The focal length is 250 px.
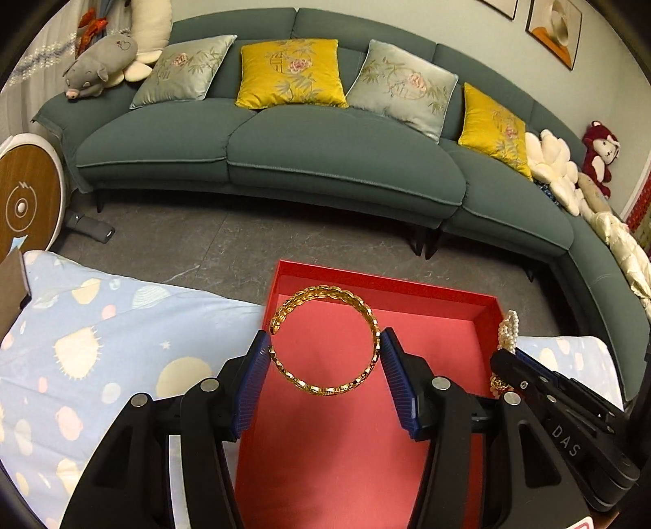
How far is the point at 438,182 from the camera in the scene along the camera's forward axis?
2.114 ft

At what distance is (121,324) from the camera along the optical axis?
185mm

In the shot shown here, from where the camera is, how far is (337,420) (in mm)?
181

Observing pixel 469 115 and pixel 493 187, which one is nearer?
pixel 493 187

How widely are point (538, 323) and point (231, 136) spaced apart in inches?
54.46

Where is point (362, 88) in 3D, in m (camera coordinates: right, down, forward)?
(0.144, -0.744, 0.809)

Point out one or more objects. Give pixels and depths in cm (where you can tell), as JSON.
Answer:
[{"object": "gold bangle", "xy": [324, 341]}, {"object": "red box", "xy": [427, 346], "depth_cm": 24.0}]

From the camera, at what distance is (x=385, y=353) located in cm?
10.7

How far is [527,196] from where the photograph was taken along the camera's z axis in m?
0.702

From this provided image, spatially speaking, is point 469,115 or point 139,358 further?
point 469,115

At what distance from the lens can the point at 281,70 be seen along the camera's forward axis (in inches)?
27.93

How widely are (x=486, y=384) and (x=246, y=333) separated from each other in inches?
10.09

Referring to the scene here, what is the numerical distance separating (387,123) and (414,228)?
16.32 inches

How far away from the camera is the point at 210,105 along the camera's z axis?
2.227 feet

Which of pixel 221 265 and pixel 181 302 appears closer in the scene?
pixel 181 302

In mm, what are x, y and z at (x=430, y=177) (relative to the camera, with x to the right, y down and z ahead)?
(294, -274, 640)

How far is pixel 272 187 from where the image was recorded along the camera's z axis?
67.3cm

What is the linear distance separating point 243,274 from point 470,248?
99.1cm
